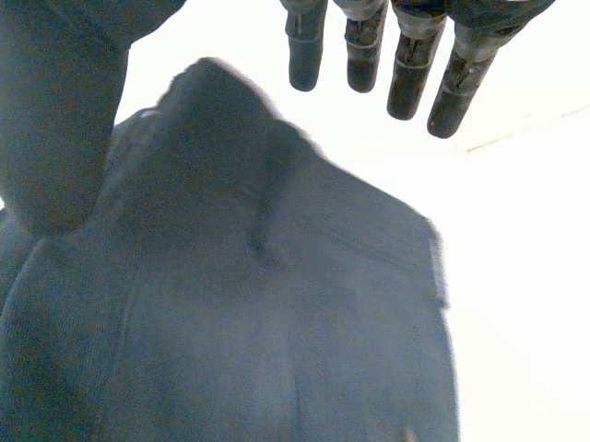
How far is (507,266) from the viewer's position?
2.119 feet

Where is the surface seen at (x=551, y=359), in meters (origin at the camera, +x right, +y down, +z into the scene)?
(0.387, 0.211, 0.535)

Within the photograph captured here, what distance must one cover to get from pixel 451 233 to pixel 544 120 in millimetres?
357

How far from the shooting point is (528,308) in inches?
23.20

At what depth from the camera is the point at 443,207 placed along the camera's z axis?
0.65 meters

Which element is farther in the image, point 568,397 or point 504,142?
point 504,142

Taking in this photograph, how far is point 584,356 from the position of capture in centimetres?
51.2

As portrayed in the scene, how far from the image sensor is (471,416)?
0.48m

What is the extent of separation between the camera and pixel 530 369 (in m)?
0.55

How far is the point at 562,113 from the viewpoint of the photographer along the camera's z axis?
72.7cm

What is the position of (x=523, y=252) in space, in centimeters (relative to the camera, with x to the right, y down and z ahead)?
(41.1, 6.2, 63.9)

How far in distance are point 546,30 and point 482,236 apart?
37.1cm

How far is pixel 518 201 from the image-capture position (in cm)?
69.4

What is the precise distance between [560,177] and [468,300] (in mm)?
302

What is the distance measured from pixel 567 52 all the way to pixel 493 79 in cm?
11.7

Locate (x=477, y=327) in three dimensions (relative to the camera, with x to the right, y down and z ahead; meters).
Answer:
(0.301, 0.177, 0.583)

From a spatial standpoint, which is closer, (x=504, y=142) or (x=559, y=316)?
(x=559, y=316)

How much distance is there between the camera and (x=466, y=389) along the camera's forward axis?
0.50 meters

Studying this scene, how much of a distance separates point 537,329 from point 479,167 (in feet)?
1.21

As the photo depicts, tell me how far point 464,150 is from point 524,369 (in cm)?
49.0
